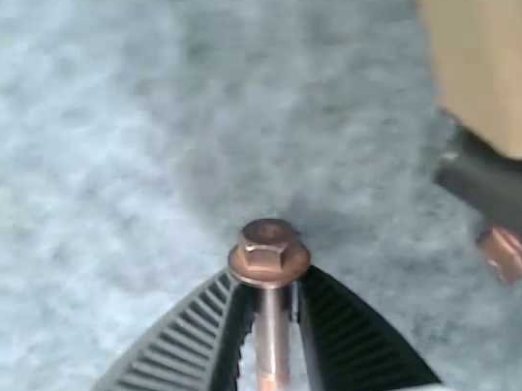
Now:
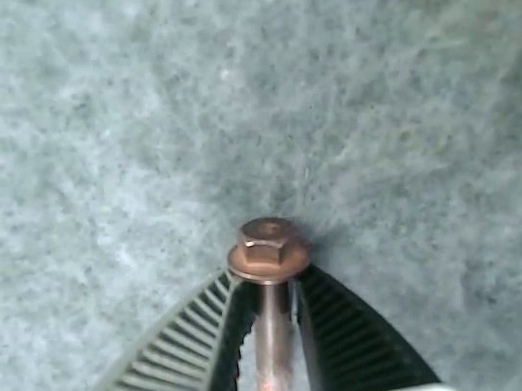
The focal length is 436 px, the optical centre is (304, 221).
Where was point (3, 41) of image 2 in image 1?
out of view
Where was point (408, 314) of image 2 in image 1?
hidden
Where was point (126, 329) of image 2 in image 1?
out of view
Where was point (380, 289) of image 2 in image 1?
hidden
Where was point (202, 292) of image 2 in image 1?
on the gripper
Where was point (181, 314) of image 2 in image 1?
on the gripper
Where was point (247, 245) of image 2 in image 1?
moved
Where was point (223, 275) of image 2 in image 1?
on the gripper
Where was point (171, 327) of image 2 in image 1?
on the gripper
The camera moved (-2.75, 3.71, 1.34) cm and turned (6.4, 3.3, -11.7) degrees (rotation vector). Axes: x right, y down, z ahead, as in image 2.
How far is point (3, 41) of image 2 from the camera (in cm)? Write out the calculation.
Match in image 1: out of view, so can't triangulate
Depth ≈ 11.3 cm
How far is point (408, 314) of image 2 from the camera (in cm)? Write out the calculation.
Match in image 1: hidden, so can't triangulate
Depth ≈ 13.6 cm
